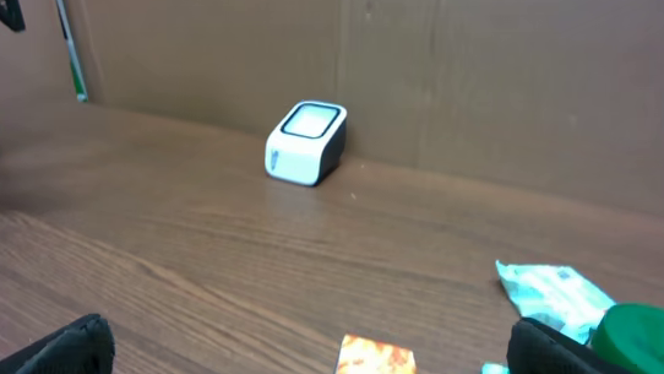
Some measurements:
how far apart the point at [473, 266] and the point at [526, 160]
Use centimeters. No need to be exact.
23 centimeters
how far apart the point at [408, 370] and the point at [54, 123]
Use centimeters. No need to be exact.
84 centimeters
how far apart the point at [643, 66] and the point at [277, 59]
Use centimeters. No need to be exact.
51 centimeters
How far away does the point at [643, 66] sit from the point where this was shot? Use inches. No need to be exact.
Close to 19 inches.
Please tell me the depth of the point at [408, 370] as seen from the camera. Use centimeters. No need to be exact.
I'd say 27 centimeters.
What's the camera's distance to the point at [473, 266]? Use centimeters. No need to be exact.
42 centimeters from the camera.
